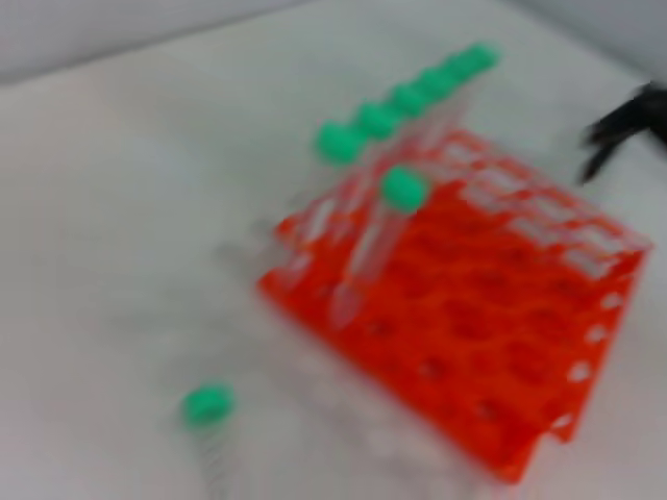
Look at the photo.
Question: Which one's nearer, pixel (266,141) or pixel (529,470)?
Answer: pixel (529,470)

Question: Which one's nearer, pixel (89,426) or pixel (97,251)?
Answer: pixel (89,426)

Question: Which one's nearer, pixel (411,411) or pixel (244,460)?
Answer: pixel (244,460)

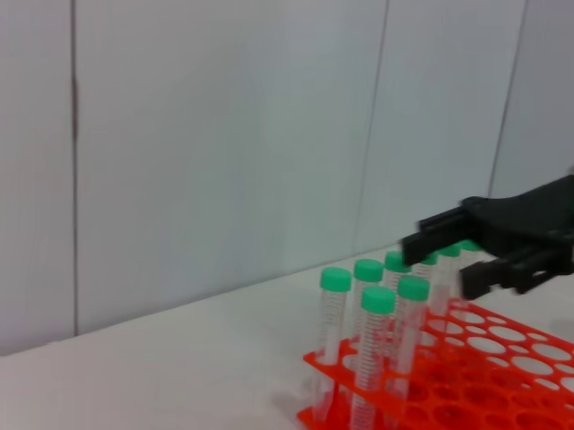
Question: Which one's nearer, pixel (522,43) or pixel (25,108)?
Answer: pixel (25,108)

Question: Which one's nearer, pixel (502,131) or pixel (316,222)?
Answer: pixel (316,222)

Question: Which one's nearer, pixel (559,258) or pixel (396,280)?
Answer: pixel (559,258)

